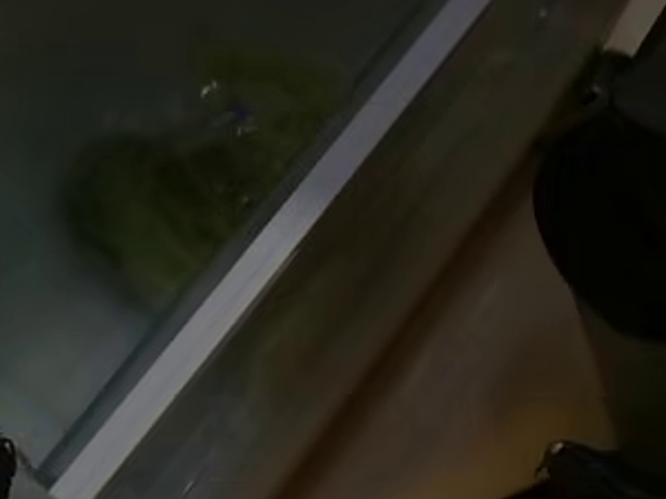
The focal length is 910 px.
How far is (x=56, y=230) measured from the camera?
0.417 m

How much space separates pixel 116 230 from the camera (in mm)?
427

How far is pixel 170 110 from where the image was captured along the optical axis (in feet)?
1.465

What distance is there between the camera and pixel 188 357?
24.8 centimetres

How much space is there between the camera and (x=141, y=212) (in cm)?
43.2

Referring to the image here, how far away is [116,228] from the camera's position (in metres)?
0.427
